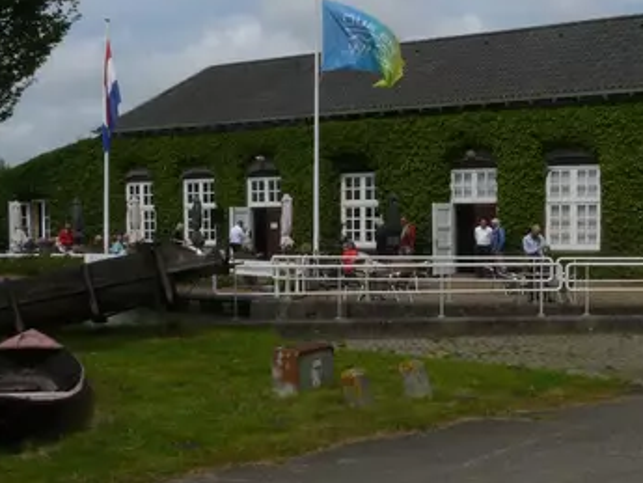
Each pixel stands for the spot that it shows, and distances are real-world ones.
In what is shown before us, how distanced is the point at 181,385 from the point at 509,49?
83.4 ft

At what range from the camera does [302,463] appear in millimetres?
10200

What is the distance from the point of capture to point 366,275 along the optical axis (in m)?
21.3

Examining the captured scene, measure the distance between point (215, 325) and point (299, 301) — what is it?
148 cm

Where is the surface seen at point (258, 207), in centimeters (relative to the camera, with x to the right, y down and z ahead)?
(-211, -113, 4129)

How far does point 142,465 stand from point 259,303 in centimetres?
1150

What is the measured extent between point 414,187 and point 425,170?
25.2 inches

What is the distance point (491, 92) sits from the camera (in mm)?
35788

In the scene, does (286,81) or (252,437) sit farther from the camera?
(286,81)

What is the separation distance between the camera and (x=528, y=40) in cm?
3753

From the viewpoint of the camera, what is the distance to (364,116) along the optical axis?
38.1m

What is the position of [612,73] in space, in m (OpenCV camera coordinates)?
(8.20, -4.75, 33.62)

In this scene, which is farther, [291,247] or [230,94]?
[230,94]

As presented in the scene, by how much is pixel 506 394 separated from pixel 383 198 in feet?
79.3

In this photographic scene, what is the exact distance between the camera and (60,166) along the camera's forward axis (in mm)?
47937

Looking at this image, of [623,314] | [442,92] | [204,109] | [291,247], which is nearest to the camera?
[623,314]

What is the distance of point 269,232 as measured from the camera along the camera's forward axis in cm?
4096

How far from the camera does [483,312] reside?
67.1 feet

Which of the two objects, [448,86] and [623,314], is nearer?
[623,314]

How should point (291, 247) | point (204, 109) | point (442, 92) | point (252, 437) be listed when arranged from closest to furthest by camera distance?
point (252, 437), point (291, 247), point (442, 92), point (204, 109)

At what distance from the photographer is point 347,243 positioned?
1153 inches

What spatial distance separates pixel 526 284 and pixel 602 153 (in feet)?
41.8

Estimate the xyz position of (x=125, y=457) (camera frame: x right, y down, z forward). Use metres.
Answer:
(-1.63, 1.81, 10.30)
